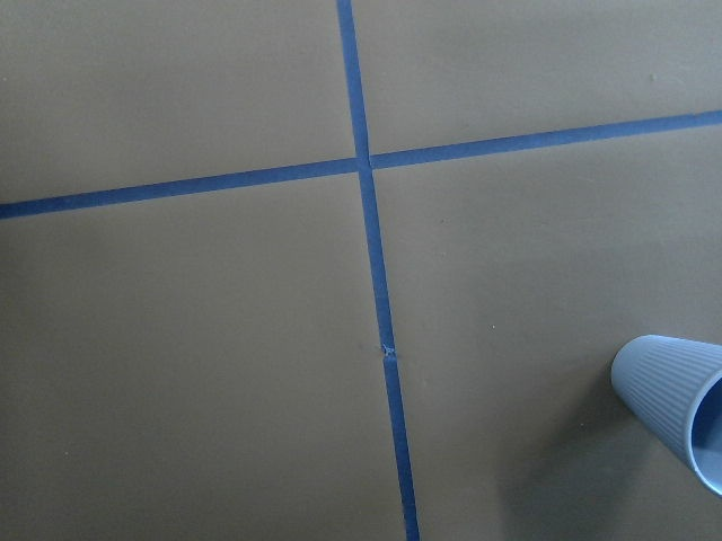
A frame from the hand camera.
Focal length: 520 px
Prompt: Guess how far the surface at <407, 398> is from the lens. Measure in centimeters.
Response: It's roughly 37.6 centimeters from the lens.

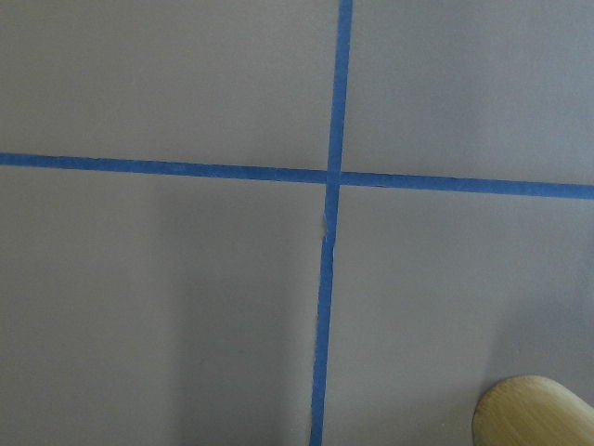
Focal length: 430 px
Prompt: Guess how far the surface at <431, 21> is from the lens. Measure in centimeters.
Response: It's roughly 31.7 centimeters from the lens.

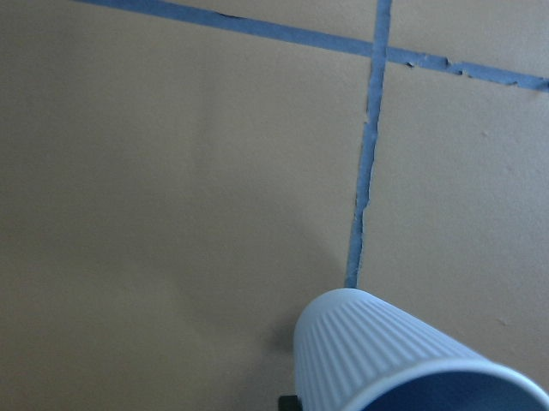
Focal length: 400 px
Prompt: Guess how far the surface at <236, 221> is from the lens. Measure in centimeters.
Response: It's roughly 23.8 centimeters from the lens.

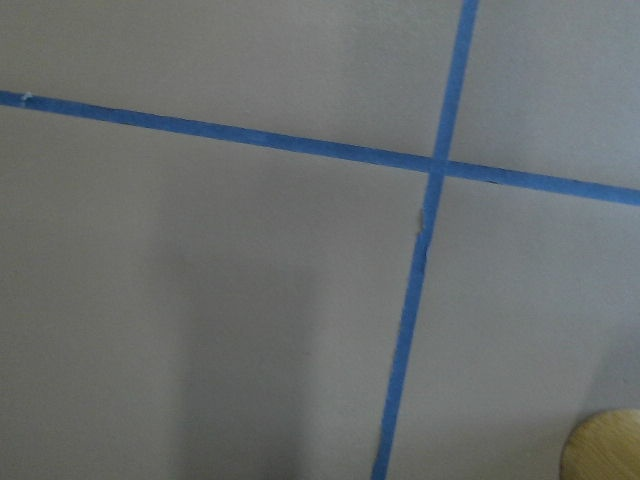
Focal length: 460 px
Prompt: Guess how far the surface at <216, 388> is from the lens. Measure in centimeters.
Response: It's roughly 31.9 centimeters from the lens.

